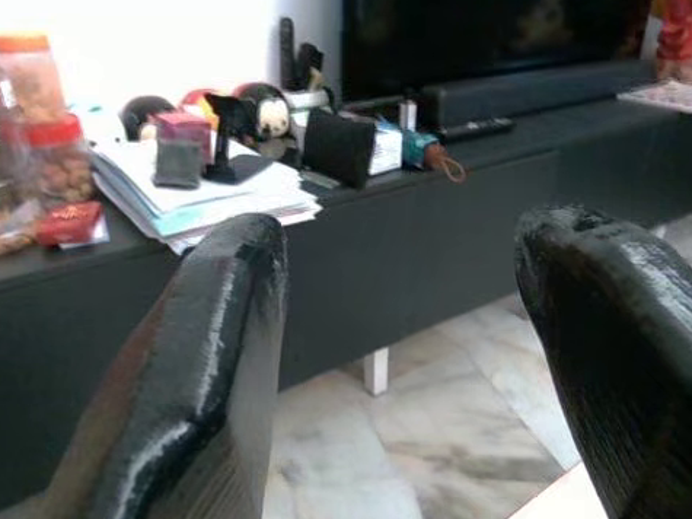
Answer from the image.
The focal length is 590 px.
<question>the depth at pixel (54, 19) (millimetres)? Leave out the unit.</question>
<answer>977</answer>
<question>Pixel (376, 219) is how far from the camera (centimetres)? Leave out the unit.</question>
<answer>96.4</answer>
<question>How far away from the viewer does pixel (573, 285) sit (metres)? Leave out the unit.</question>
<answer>0.075</answer>
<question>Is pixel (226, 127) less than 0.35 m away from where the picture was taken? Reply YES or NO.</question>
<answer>NO.</answer>
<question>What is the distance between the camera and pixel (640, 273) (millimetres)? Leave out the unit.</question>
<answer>66</answer>
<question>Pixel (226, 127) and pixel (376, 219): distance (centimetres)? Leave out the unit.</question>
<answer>28.3</answer>
